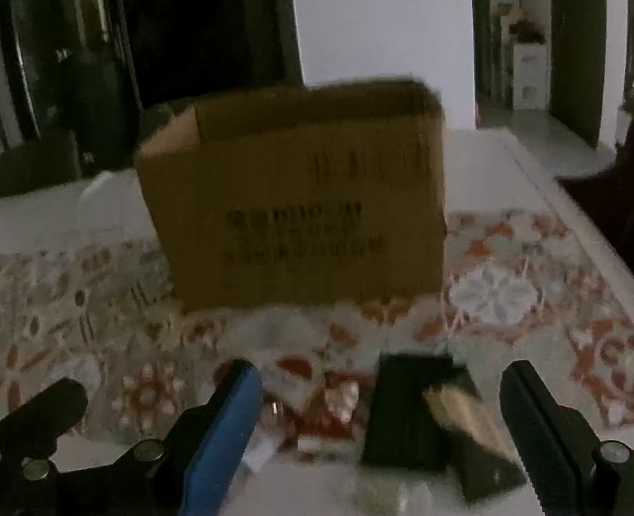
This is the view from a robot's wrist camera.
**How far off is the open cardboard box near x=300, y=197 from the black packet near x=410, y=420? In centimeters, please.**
Around 16.7 cm

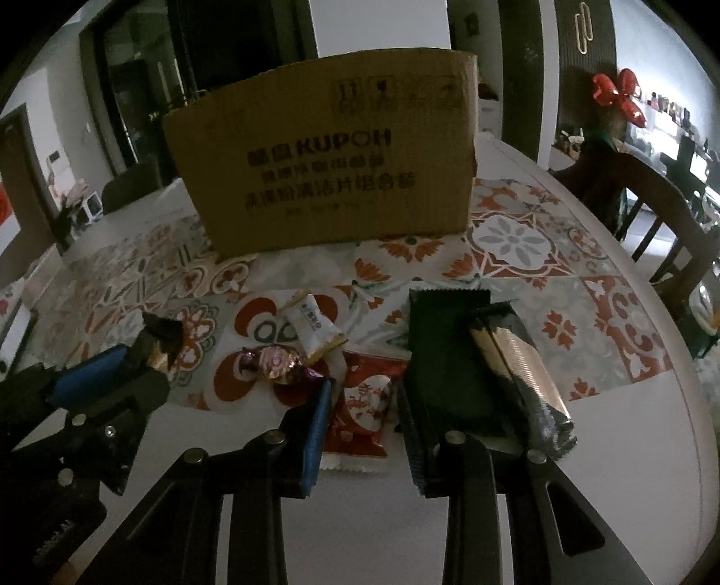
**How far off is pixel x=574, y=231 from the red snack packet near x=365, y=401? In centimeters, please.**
Around 26.3 cm

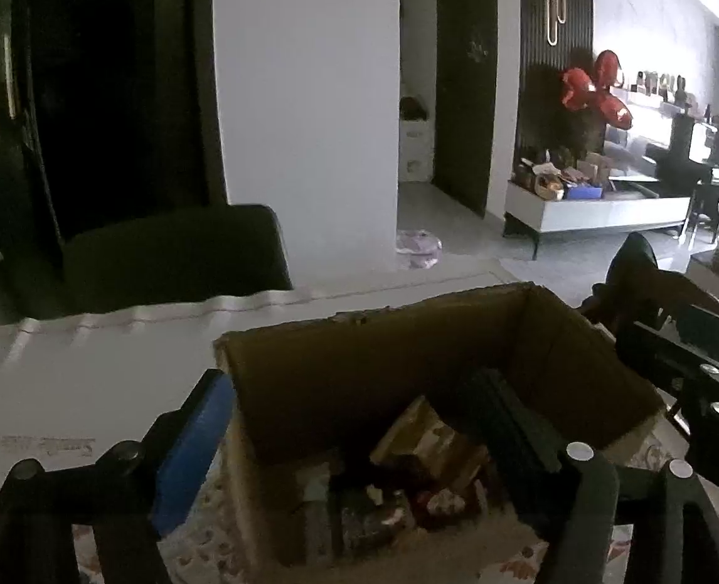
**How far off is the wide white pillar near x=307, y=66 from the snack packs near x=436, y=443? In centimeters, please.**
Around 114.5 cm

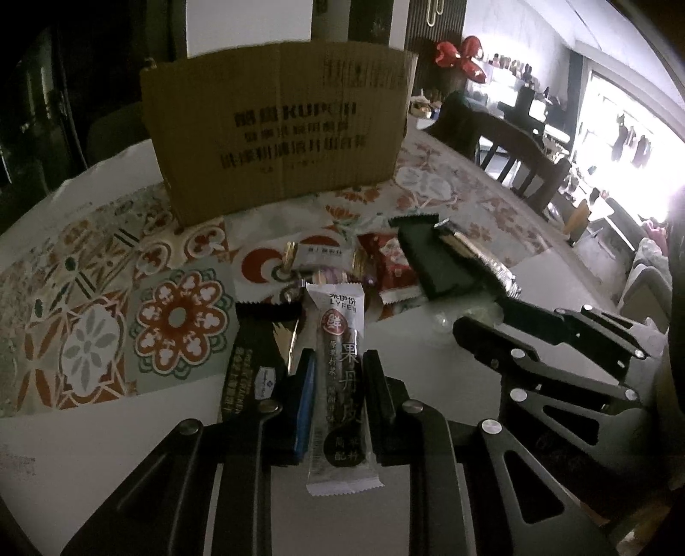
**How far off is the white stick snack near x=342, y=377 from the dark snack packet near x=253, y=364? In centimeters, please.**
Around 5.5 cm

